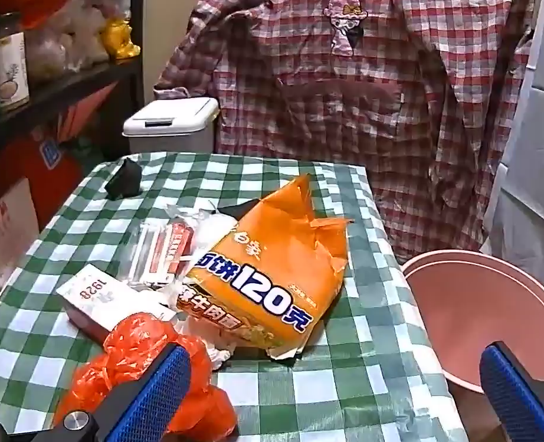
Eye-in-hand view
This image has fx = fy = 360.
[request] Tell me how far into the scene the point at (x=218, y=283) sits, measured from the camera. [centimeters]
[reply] The depth is 26 cm.
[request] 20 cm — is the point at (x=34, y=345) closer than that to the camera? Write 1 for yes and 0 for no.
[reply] 0
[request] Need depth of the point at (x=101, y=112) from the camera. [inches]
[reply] Around 35 in.
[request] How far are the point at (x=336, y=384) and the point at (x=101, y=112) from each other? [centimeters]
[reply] It's about 92 cm.
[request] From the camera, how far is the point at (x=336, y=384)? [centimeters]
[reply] The point at (x=336, y=384) sits about 26 cm away.
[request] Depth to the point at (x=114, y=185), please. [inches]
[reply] About 20 in.
